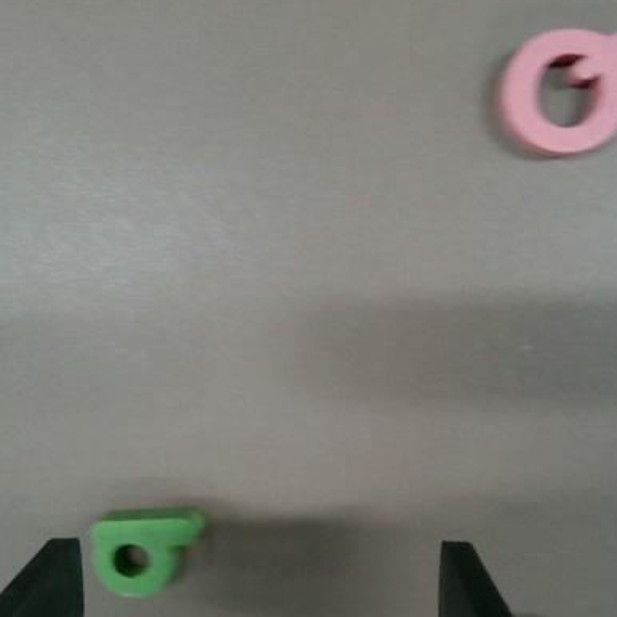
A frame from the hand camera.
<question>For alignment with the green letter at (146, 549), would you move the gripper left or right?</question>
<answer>left</answer>
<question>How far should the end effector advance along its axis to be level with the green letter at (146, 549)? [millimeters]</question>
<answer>20 millimeters</answer>
